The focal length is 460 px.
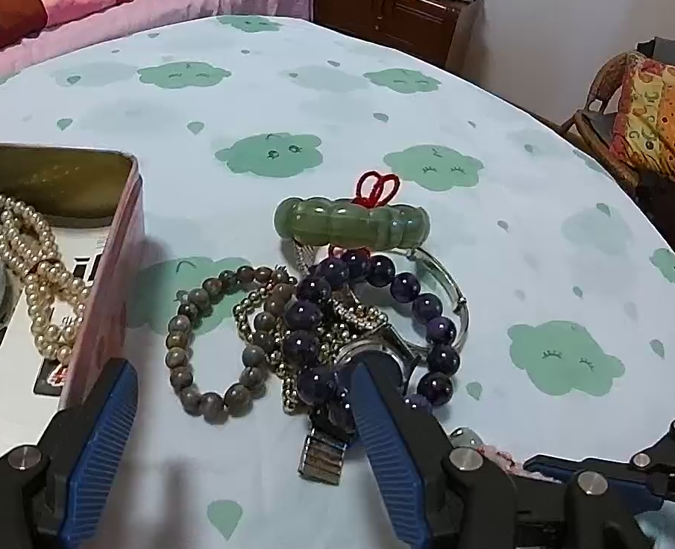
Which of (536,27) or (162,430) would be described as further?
(536,27)

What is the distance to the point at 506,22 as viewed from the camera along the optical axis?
1555 millimetres

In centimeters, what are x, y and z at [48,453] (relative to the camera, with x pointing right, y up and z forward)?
(-5.3, -3.6, 7.1)

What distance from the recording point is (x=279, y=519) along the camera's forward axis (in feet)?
0.451

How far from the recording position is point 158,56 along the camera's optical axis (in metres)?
0.329

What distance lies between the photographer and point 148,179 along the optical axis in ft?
0.776

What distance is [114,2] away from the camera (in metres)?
0.835

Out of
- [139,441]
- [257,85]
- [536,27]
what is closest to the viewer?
[139,441]

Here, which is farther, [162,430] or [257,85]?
[257,85]

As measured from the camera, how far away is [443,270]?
0.748 ft

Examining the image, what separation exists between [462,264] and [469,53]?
5.895ft

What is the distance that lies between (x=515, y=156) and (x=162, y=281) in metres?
0.267

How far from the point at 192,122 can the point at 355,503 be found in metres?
0.245

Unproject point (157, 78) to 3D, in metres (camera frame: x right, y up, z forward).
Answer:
(-0.133, 0.150, 0.307)

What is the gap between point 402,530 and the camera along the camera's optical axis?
0.077 m

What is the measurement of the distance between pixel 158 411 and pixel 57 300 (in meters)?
0.067

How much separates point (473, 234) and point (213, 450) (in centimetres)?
18.3

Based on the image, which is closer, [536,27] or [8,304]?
[8,304]

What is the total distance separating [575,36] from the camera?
4.804ft

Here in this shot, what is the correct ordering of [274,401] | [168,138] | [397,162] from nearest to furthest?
[274,401] < [168,138] < [397,162]

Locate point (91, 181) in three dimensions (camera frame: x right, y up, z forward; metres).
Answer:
(-0.113, 0.043, 0.188)

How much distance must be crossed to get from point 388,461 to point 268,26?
0.427m

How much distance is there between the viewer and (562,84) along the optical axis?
63.46 inches
